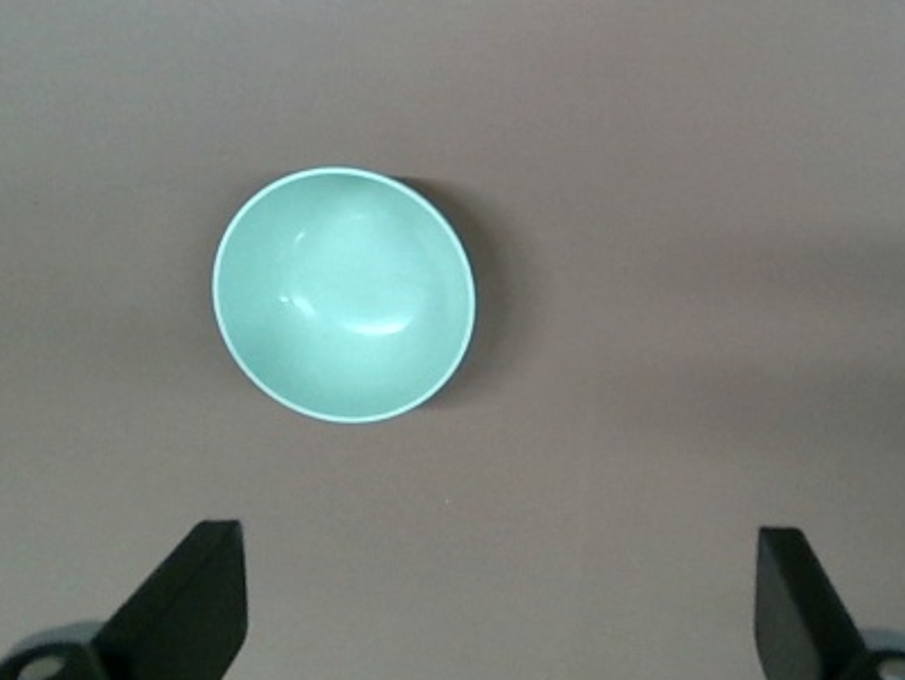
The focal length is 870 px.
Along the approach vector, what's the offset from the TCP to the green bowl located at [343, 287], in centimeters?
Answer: Approximately 32.8 cm.
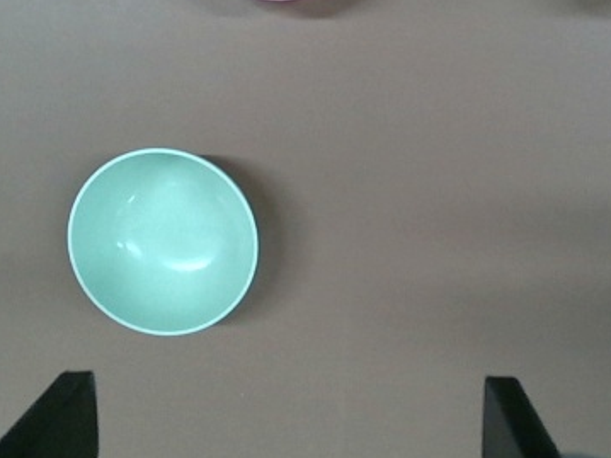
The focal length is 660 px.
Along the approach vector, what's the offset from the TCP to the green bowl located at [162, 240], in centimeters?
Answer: Approximately 34.1 cm.
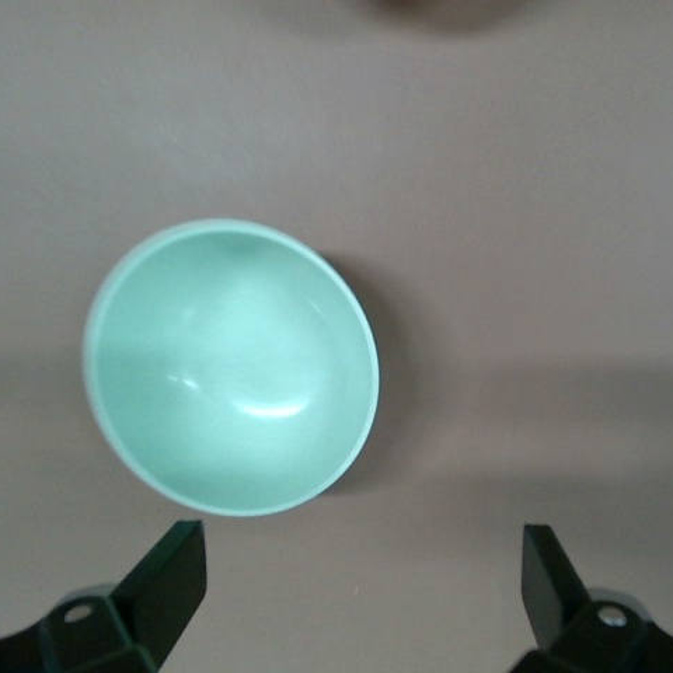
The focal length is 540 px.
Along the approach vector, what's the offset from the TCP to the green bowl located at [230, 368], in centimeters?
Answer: Approximately 13.2 cm.
